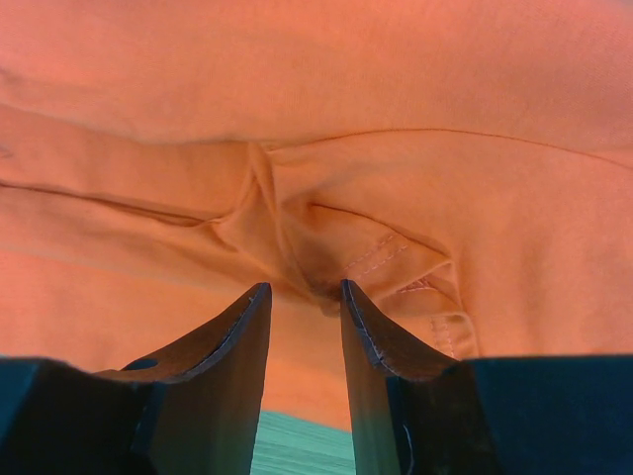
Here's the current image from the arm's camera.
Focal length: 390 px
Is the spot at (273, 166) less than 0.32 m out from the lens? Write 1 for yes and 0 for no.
1
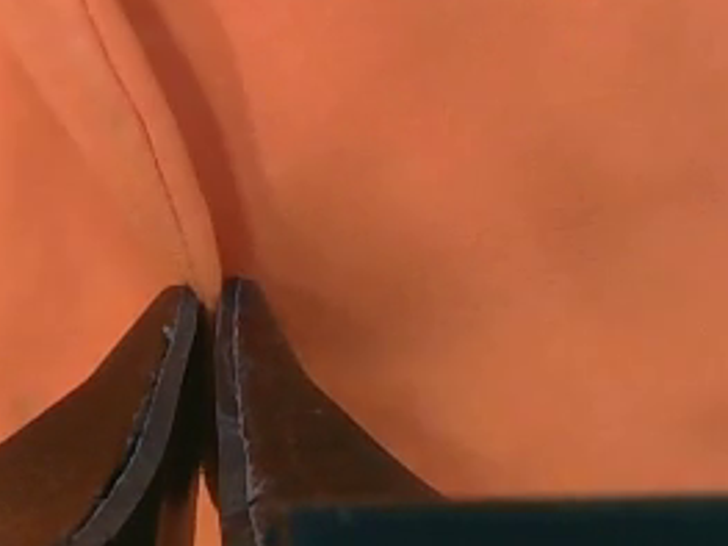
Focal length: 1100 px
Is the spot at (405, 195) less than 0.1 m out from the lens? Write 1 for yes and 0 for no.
0
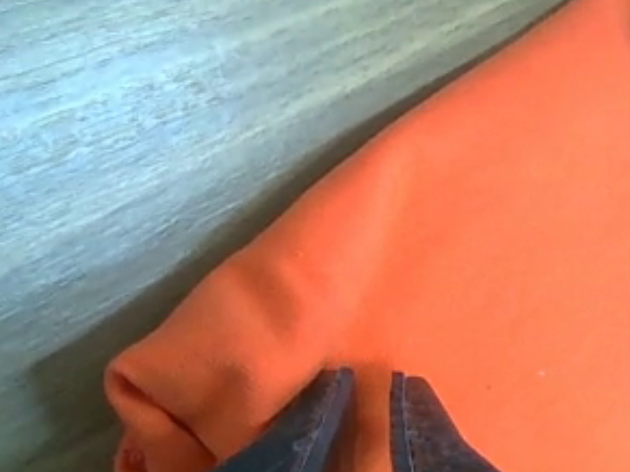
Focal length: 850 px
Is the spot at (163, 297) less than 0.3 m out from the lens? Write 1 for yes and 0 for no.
1
